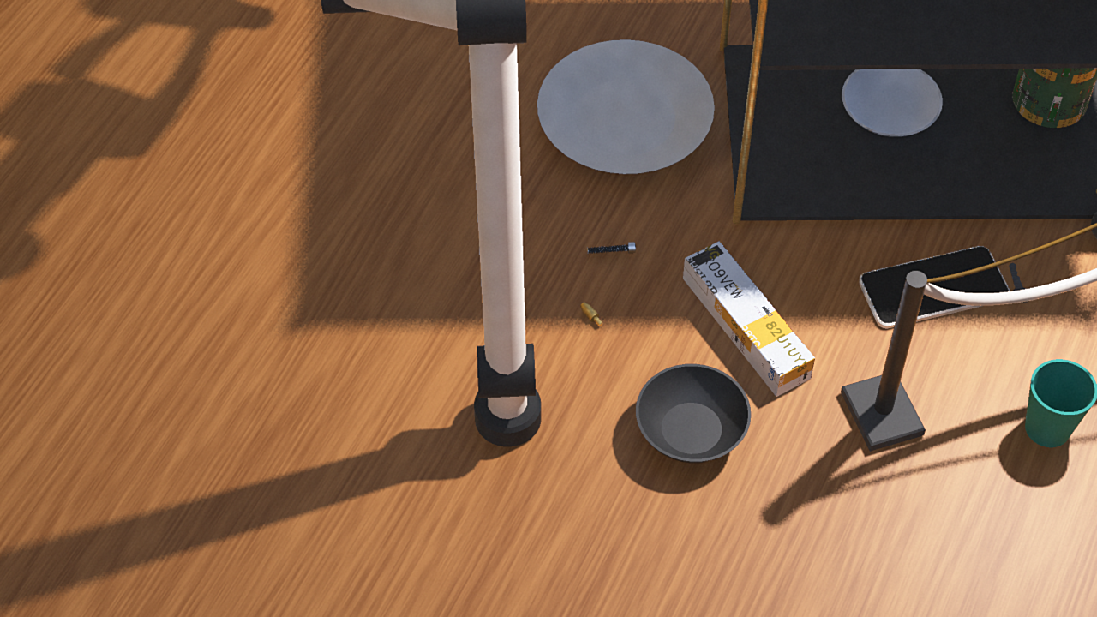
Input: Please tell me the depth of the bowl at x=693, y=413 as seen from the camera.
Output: 2.00 m
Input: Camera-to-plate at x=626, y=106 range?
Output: 2.24 m
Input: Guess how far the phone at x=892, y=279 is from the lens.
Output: 2.09 m
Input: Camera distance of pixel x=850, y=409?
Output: 2.00 m
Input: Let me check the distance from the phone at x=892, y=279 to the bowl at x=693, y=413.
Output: 0.28 m
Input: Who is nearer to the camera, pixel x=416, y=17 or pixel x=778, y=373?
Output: Pixel x=416, y=17
